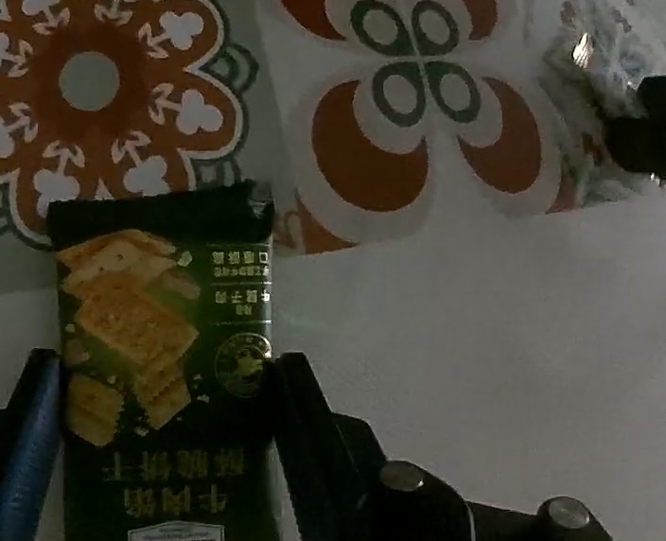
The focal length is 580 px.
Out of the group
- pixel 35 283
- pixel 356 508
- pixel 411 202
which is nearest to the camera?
pixel 356 508

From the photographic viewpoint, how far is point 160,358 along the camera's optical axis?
11.4 centimetres

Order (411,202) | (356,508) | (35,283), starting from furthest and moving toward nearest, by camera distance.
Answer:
(411,202), (35,283), (356,508)

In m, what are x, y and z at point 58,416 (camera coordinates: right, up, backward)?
(-0.053, -0.030, -0.103)

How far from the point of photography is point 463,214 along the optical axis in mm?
157

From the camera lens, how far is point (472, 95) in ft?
0.54

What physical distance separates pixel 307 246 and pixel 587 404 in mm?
105

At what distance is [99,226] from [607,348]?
0.512ft

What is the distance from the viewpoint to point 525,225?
16.5cm

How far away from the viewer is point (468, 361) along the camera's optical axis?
15.4cm

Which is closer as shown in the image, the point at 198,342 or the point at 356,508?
the point at 356,508

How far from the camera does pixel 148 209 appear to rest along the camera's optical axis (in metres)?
0.12

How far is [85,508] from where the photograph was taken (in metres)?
0.11

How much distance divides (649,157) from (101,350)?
0.17m

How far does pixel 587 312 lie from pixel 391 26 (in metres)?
0.10

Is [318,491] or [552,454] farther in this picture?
[552,454]

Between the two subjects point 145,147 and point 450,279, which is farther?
point 450,279

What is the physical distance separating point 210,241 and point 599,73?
0.507 feet

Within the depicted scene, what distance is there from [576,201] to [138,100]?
13.5cm

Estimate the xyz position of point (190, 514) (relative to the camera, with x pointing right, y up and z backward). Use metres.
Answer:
(-0.027, -0.052, -0.113)

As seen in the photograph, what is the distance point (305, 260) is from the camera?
140 millimetres

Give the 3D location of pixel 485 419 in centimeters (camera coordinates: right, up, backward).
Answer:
(4.4, -4.1, -15.4)

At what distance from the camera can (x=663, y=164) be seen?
158 millimetres
